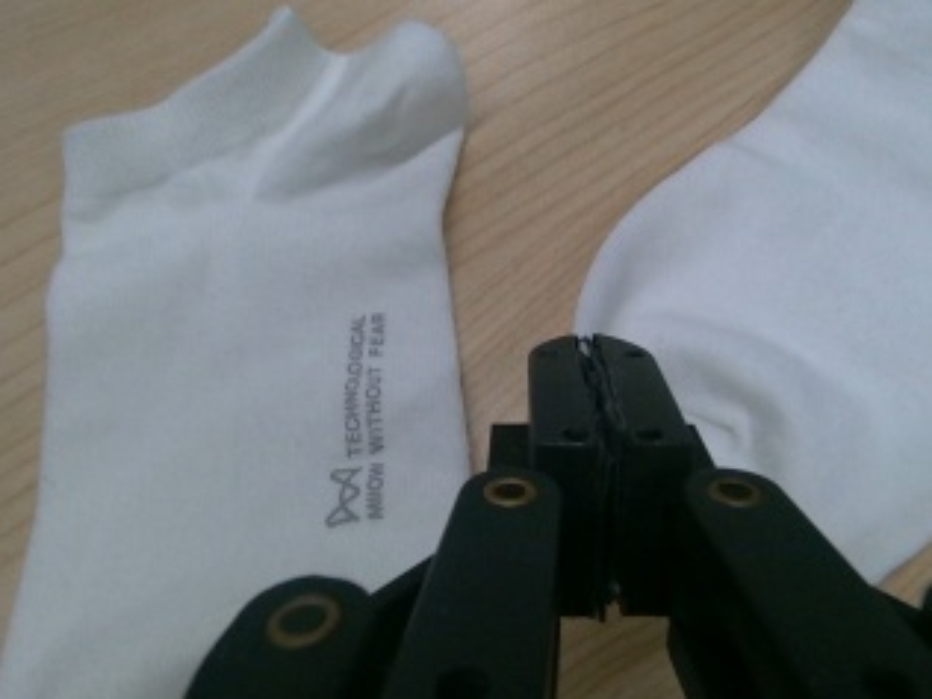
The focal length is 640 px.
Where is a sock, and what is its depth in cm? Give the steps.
Location: (255, 446)
Edges: (52, 346), (459, 396)
Apparent size = √((459 - 52)² + (396 - 346)²) = 410 px
Physical size ≈ 8.1 cm
Distance = focal length · physical size / apparent size = 640 · 8.1 / 410 = 12.6 cm
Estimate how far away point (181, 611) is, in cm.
10.8
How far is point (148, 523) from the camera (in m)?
0.115
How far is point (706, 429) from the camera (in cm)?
10.5
